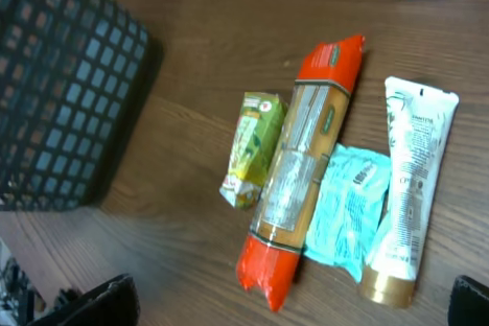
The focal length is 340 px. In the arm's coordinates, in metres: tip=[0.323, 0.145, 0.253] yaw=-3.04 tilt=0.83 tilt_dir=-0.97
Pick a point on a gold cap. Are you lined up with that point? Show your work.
Gold cap: pixel (388, 288)
Going straight down, the gripper lands at: (418, 275)
Error right in the picture ≈ -0.024 m
Error up in the picture ≈ -0.011 m
Picture right, in the arm's axes = (cos(yaw), sin(yaw)) = (cos(-3.04), sin(-3.04)) = (-0.995, -0.101)
Picture up, in the arm's axes = (-sin(yaw), cos(yaw)) = (0.101, -0.995)
Move = error right · picture right + error up · picture up = -0.024 · (-0.995, -0.101) + (-0.011) · (0.101, -0.995) = (0.023, 0.013) m
New position = tip + move = (0.323, 0.145) + (0.023, 0.013) = (0.346, 0.158) m
Distance to move = √(0.023² + 0.013²) = 0.026 m
Lined up (within 0.02 m)? 0.026 ≥ 0.02, so no
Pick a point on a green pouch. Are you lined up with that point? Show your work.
Green pouch: pixel (254, 148)
Going straight down, the gripper lands at: (418, 275)
Error right in the picture ≈ -0.171 m
Error up in the picture ≈ 0.142 m
Picture right, in the arm's axes = (cos(yaw), sin(yaw)) = (cos(-3.04), sin(-3.04)) = (-0.995, -0.101)
Picture up, in the arm's axes = (-sin(yaw), cos(yaw)) = (0.101, -0.995)
Move = error right · picture right + error up · picture up = -0.171 · (-0.995, -0.101) + 0.142 · (0.101, -0.995) = (0.184, -0.124) m
New position = tip + move = (0.323, 0.145) + (0.184, -0.124) = (0.507, 0.021) m
Distance to move = √(0.184² + (-0.124)²) = 0.222 m
Lined up (within 0.02 m)? 0.222 ≥ 0.02, so no
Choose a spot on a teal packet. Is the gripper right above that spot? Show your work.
Teal packet: pixel (347, 207)
Going straight down, the gripper lands at: (418, 275)
Error right in the picture ≈ -0.062 m
Error up in the picture ≈ 0.065 m
Picture right, in the arm's axes = (cos(yaw), sin(yaw)) = (cos(-3.04), sin(-3.04)) = (-0.995, -0.101)
Picture up, in the arm's axes = (-sin(yaw), cos(yaw)) = (0.101, -0.995)
Move = error right · picture right + error up · picture up = -0.062 · (-0.995, -0.101) + 0.065 · (0.101, -0.995) = (0.068, -0.058) m
New position = tip + move = (0.323, 0.145) + (0.068, -0.058) = (0.391, 0.087) m
Distance to move = √(0.068² + (-0.058)²) = 0.089 m
Lined up (within 0.02 m)? 0.089 ≥ 0.02, so no
